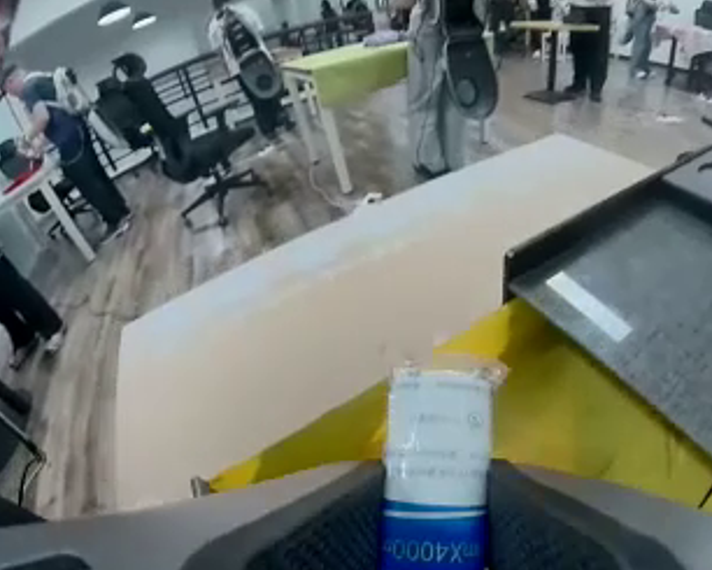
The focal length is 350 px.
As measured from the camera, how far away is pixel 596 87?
267.6 centimetres

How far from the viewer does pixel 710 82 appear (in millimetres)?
2716

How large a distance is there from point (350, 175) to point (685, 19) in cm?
532.0

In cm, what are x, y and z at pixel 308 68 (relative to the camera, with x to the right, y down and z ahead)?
(-28.9, -113.9, 173.7)

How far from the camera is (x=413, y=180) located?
85.38 inches

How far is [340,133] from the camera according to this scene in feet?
10.230

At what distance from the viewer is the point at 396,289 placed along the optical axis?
285 millimetres

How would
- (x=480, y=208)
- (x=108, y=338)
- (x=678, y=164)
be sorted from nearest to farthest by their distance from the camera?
(x=678, y=164) < (x=480, y=208) < (x=108, y=338)

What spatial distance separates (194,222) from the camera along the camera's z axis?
2.480 metres

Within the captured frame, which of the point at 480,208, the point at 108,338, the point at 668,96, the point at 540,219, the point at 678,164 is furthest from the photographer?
the point at 668,96

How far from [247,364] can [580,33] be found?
386.7 centimetres

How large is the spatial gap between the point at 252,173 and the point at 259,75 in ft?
2.775

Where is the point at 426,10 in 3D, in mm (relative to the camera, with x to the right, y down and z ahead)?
(295, -1392, 1498)

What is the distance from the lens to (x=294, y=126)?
360.3 cm

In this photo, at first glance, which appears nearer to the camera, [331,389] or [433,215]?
[331,389]

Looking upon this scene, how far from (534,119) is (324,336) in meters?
3.041

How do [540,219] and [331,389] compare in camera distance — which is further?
[540,219]

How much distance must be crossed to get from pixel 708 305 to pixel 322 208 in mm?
2143

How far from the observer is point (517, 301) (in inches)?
6.80

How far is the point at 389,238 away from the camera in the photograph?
338 mm

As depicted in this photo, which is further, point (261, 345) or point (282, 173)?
point (282, 173)

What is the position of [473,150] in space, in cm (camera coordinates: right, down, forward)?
(78.7, -95.0, 225.8)

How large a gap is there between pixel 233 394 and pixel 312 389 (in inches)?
2.46
